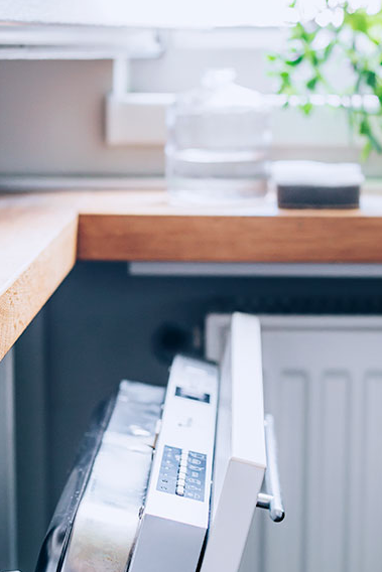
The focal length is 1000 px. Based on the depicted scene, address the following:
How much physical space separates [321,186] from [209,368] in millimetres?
243

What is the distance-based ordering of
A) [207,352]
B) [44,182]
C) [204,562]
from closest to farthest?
[204,562] < [207,352] < [44,182]

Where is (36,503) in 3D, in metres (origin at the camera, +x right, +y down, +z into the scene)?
(-0.18, 0.26, 1.18)

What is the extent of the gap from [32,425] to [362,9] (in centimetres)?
60

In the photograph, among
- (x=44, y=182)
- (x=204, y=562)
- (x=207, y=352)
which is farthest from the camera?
(x=44, y=182)

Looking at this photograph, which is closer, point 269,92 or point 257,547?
point 257,547

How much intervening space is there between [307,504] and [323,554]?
0.06 metres

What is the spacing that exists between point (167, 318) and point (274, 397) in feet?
0.62

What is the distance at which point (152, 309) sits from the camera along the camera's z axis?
118 centimetres

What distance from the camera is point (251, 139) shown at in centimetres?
117

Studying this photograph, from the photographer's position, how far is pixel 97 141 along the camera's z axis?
48.4 inches

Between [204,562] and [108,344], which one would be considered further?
[108,344]

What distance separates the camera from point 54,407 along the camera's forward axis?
1.20 meters

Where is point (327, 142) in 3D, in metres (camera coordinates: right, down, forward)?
(0.17, -0.18, 1.23)

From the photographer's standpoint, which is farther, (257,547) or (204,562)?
(257,547)

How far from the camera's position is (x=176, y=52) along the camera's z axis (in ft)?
4.23

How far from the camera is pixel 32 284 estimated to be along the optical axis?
0.69 metres

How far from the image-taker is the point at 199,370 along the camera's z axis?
857 mm

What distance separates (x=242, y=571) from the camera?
1049 mm

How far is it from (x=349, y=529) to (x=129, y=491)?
0.52 meters

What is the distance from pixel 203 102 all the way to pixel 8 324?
609 millimetres

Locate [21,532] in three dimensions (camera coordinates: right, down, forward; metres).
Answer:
(-0.20, 0.29, 1.18)

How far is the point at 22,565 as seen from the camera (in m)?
1.16
